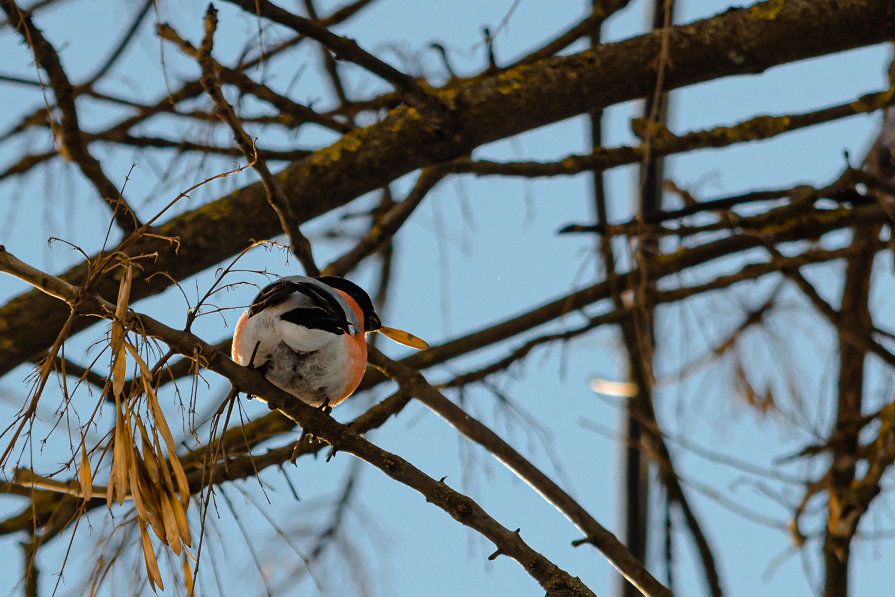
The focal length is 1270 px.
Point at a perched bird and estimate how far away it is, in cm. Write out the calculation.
Pixel: (311, 337)
Edge pixels: (232, 335), (428, 346)
Apparent size = √((428 − 232)² + (346 − 335)²) = 196 px
Real size ≈ 13.1 cm
Distance from the camera = focal length × real size ÷ apparent size = 1270 × 13.1 ÷ 196 = 84.9 cm
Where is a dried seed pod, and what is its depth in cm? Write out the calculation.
Pixel: (169, 522)
Edge pixels: (162, 489), (177, 555)
Apparent size = √((177 − 162)² + (555 − 489)²) = 68 px
Real size ≈ 3.6 cm
Distance from the camera = focal length × real size ÷ apparent size = 1270 × 3.6 ÷ 68 = 67.2 cm
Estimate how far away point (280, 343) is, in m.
0.834
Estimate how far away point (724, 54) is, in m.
1.107
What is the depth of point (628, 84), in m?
1.098
